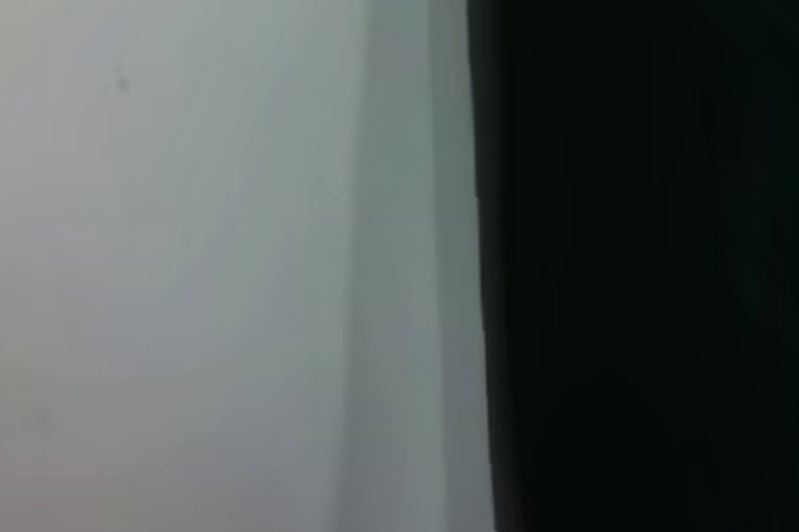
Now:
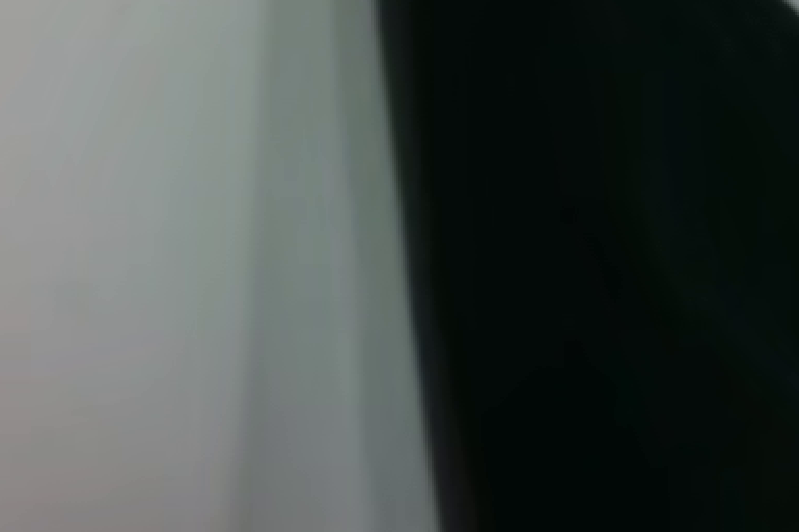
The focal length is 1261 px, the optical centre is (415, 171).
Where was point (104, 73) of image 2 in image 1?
[104, 152]
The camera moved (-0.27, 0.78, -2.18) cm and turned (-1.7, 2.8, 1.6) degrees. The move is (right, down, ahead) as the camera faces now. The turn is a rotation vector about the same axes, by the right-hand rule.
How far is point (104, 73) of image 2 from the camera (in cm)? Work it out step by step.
Same point in image 1: (104, 152)
Lens distortion: small
Corrected for the turn = (104, 152) rotated by (1.7, -2.8, -1.6) degrees = (37, 124)
Parallax in x = 37 - 104 = -67 px
Pixels from centre = 37 - 415 = -378 px
Depth = (focal length * move right - pixels from centre * move ahead) / parallax = (1261 * (-0.27) - (-378) * (-2.18)) / (-67) = (-340.47 - 824.04) / (-67) = -1164.51 / (-67) = 17.4 cm
